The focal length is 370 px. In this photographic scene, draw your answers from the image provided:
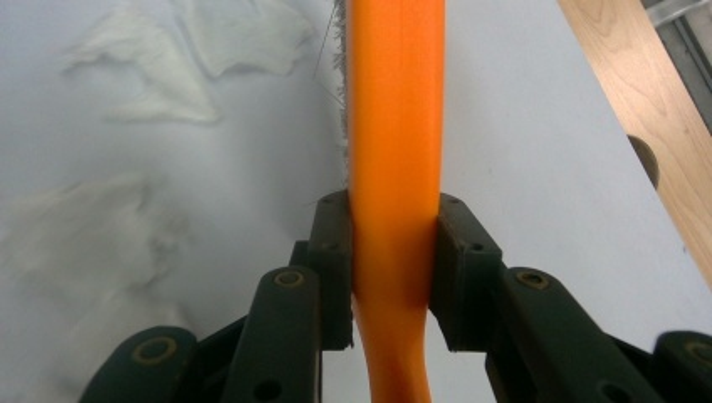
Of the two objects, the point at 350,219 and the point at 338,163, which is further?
the point at 338,163

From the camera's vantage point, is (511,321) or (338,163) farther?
(338,163)

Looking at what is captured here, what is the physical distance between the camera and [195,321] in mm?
150

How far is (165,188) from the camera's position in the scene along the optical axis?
152 millimetres

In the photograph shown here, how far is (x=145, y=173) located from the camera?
15.1cm

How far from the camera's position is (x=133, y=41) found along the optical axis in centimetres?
15.4

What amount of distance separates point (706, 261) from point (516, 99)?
19.6cm

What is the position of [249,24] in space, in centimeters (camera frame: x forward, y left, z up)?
(16.8, 4.9, 8.2)

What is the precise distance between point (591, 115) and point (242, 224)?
212mm

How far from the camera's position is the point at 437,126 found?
8.6cm

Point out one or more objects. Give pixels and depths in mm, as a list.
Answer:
- wooden strip (638, 101): 260 mm
- hand brush (395, 126): 84 mm

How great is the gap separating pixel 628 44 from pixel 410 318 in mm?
287

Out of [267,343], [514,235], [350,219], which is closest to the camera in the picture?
[267,343]

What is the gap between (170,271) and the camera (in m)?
0.151

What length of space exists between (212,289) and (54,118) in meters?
0.093

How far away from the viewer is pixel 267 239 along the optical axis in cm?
16.3

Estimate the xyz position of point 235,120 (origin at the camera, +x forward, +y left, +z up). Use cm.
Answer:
(16.3, 5.3, 3.6)

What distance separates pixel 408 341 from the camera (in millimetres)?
95
